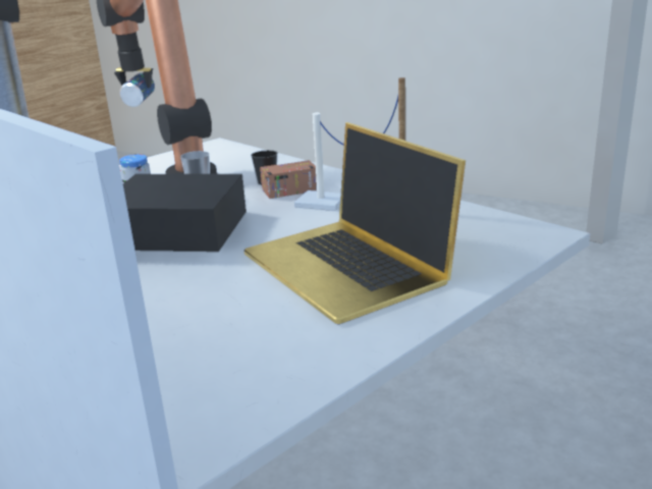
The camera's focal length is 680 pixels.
Camera-to-can at (136, 91) range? Report lengths in centimeters. Number only.
206

The laptop at (375, 230) or the box at (288, 178): which one is farther away from the camera?
box

Order pixel (384, 285) and pixel (199, 186) by distance to the camera: which is closest?
pixel (384, 285)

I want to know how far pixel (370, 277) is from the camera. Report lengths in centimeters. Number only.
122

What's the depth of pixel (123, 16) in this frame? Report lengths in centimeters. Number only.
195

Guess how far pixel (268, 261) is from the lens. Report lengths in centimeters. Number only.
131

From this vantage point, how far off is pixel (198, 235)? Report lengths in centimeters. Number only.
138

